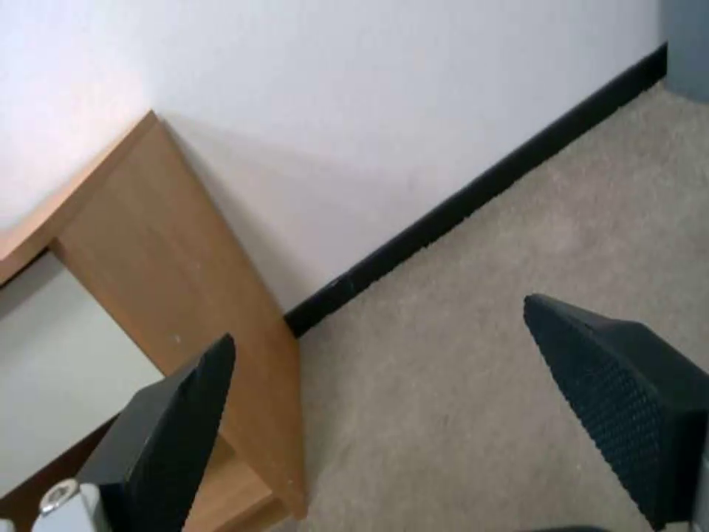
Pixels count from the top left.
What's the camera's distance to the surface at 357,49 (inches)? 23in
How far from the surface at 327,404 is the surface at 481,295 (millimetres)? 314mm
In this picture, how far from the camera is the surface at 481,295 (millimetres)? 626mm
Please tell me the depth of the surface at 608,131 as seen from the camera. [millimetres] 689mm
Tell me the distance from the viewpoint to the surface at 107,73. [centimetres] 55cm
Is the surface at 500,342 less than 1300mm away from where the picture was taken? yes
